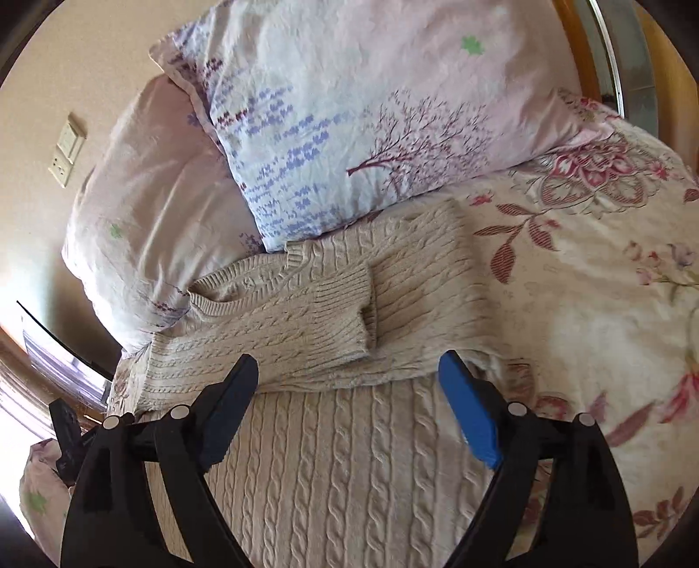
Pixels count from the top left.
<question>Is the spot at pixel (x=540, y=195) further away from the camera than the spot at pixel (x=570, y=237)? (yes/no)</question>
<answer>yes</answer>
<question>distance camera the spot at pixel (x=335, y=172)
Answer in centimeters. Number only.</question>
<answer>24.2</answer>
<question>What distance is the spot at pixel (x=412, y=420) from the camera at in centimeters? Number only.</question>
<answer>13.9</answer>
<question>What's the depth of the spot at pixel (x=403, y=379) in this frame in centimeters? Number only.</question>
<answer>15.9</answer>
<question>What is the distance between the camera and the spot at pixel (x=345, y=300) in centimeters? Number only.</question>
<answer>20.7</answer>
<question>Depth of the spot at pixel (x=212, y=331) from the viewer in centimeters? Number only.</question>
<answer>28.9</answer>
